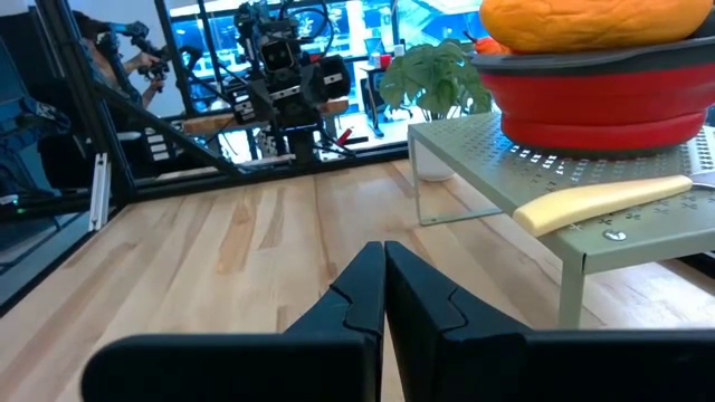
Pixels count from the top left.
range to the slim pale utensil seen at 610,201: 7.5 inches
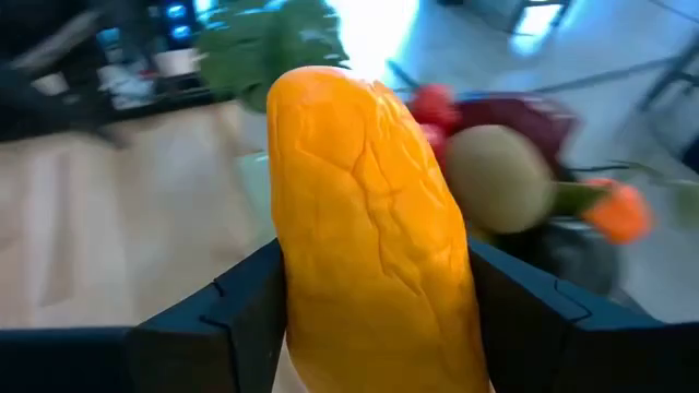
range to the spot at pixel 34,47: 8.4 inches
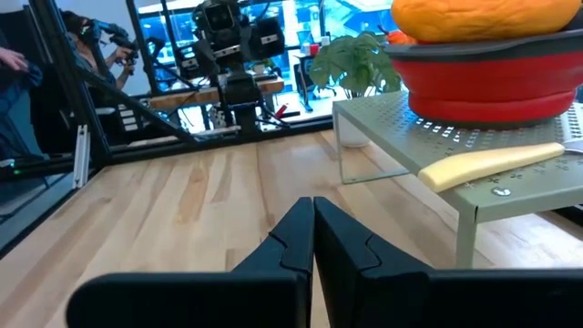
range to the yellow knife seen at 493,164: 7.4 inches
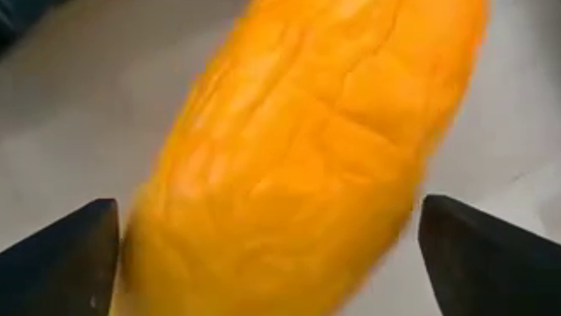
range to the spot at pixel 21,109: 5.4 inches
